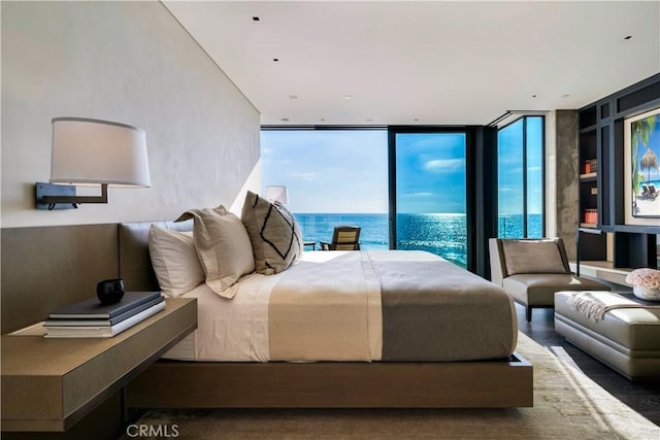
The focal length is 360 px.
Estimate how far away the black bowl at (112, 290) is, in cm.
139.0
